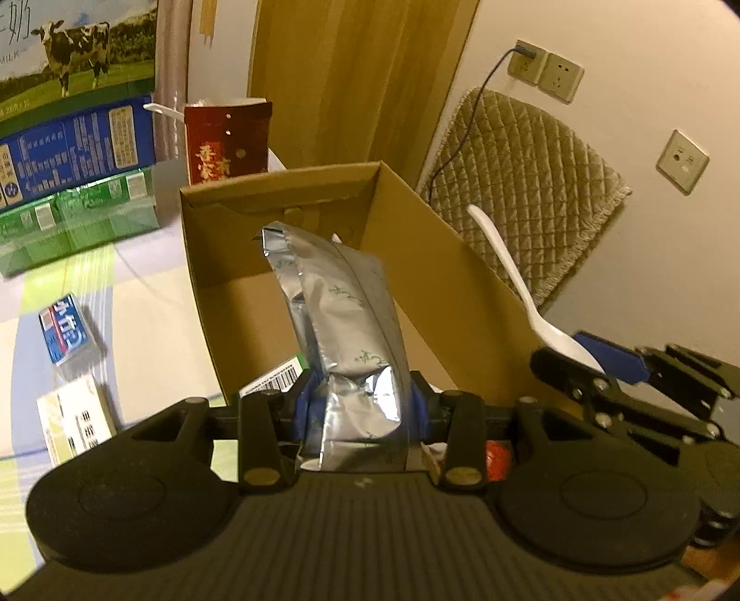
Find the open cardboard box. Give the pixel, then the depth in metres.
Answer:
(453, 287), 0.308 metres

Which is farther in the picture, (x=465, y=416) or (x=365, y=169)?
(x=365, y=169)

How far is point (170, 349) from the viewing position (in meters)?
0.30

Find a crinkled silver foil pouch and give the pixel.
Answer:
[345, 324]

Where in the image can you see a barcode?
(278, 379)

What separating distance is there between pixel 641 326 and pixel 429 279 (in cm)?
54.6

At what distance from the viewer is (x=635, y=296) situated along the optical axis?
533 millimetres

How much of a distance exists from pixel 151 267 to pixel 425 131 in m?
0.73

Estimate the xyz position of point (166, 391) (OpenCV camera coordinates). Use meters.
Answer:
(-0.180, 0.088, 0.270)

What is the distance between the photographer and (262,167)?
39.1cm

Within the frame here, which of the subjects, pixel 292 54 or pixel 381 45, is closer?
pixel 292 54

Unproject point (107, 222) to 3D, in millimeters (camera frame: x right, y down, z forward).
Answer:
(-317, -90, 335)

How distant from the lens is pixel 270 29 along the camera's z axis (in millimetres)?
433

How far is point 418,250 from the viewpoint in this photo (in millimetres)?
339

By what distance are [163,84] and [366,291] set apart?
1.38 meters

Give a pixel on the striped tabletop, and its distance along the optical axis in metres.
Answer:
(139, 296), 0.326 metres

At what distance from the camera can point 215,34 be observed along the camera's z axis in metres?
0.61

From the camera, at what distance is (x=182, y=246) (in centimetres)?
38.7

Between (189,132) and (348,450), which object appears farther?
(189,132)

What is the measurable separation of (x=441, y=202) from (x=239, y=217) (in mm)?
588

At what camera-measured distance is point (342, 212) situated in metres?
0.37
